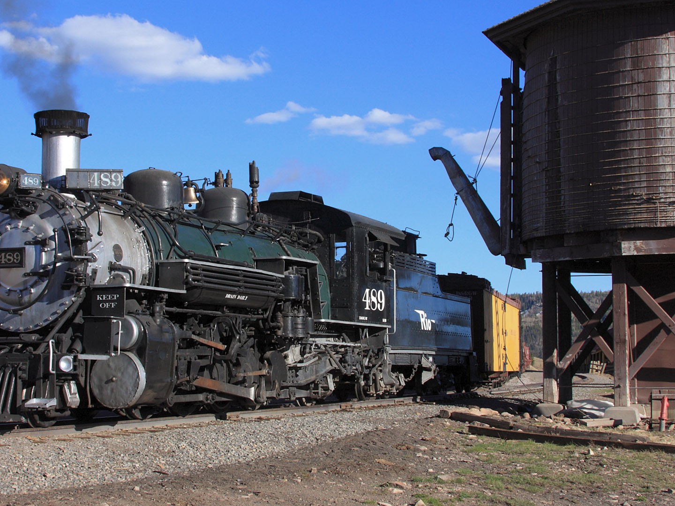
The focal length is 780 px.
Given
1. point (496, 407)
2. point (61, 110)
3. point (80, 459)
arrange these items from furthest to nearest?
point (496, 407) → point (61, 110) → point (80, 459)

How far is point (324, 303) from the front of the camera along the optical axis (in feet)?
46.2

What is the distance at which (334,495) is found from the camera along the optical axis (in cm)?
649

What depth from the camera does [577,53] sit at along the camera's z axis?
1326 centimetres

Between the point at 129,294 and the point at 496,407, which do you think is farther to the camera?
the point at 496,407

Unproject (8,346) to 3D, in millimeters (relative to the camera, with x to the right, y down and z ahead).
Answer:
(-4168, 1179, 9626)

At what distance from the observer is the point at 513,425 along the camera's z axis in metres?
11.5

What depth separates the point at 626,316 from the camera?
42.5 feet

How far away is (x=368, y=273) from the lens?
15.1 m

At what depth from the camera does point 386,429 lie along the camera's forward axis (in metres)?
10.8

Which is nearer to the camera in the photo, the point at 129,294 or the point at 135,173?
the point at 129,294

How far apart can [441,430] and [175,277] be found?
4.43m

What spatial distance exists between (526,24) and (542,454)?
8.11 metres

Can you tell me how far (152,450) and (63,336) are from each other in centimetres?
214

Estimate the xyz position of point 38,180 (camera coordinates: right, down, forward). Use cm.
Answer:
(-382, -92, 972)

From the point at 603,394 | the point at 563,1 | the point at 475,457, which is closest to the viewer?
the point at 475,457

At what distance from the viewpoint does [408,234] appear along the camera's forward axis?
19164mm

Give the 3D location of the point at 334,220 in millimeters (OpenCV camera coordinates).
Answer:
(-56, -651, 15562)

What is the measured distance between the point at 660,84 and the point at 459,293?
1069cm

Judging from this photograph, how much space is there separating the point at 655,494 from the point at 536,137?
26.2 ft

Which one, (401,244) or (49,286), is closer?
(49,286)

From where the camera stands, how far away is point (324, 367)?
1396cm

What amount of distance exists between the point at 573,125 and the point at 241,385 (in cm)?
695
